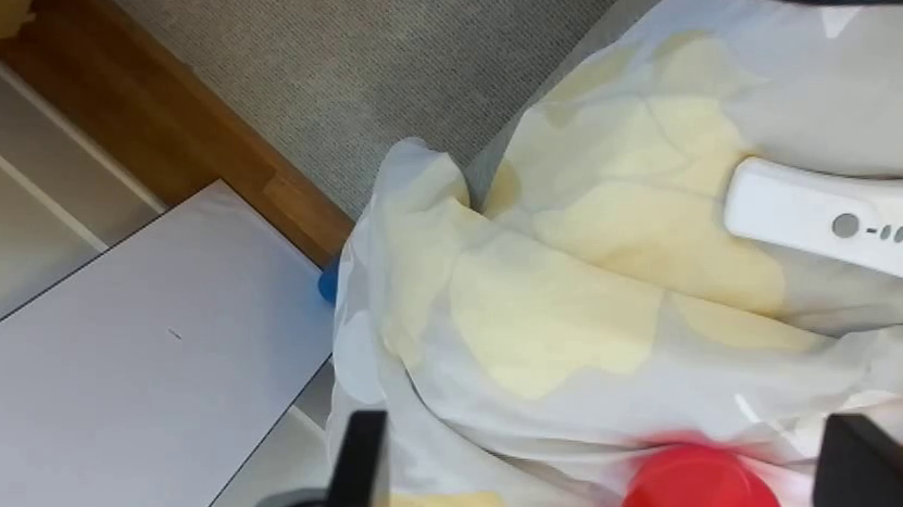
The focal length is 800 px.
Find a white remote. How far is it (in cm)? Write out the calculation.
Pixel: (880, 225)
Edges: (838, 260), (848, 178)
Apparent size = √((848 − 838)² + (260 − 178)²) = 83 px
Actual size ≈ 5.0 cm
Distance = focal length × actual size ÷ apparent size = 800 × 5.0 ÷ 83 = 48.2 cm
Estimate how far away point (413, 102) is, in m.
1.287
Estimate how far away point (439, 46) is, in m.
1.232
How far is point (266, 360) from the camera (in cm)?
125.3
